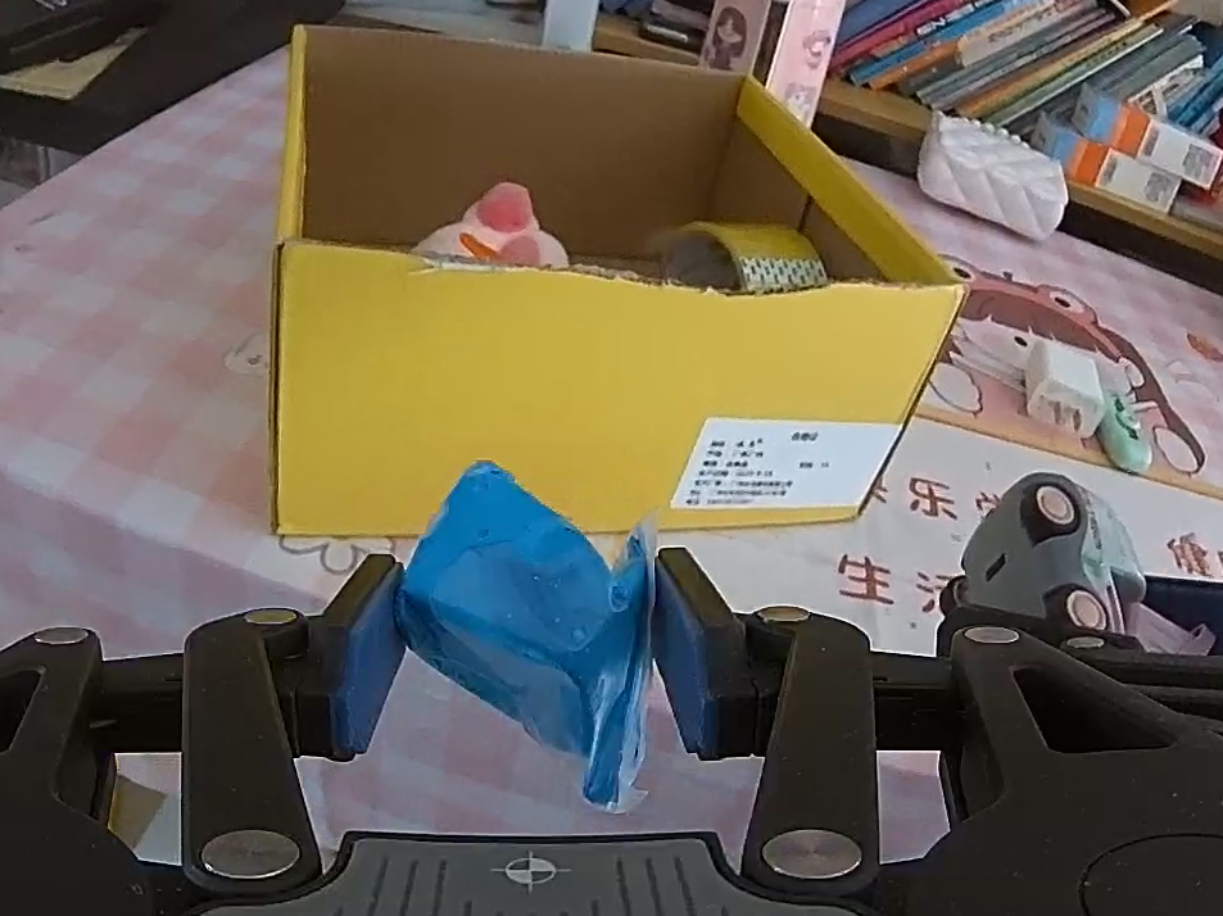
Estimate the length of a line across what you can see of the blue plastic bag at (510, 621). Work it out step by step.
True span ≈ 3.7 cm
Endpoints: (403, 579), (647, 675)
Span in the image = √((647 − 403)² + (675 − 579)²) = 262 px
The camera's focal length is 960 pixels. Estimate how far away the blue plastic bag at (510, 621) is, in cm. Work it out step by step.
Distance from the camera = focal length × true span / span in the image = 960 × 3.7 / 262 = 13.6 cm
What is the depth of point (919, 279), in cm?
34.1
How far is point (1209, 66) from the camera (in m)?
0.71
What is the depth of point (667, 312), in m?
0.29
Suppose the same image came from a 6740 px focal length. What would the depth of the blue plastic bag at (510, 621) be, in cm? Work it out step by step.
Distance from the camera = focal length × true span / span in the image = 6740 × 3.7 / 262 = 95.2 cm
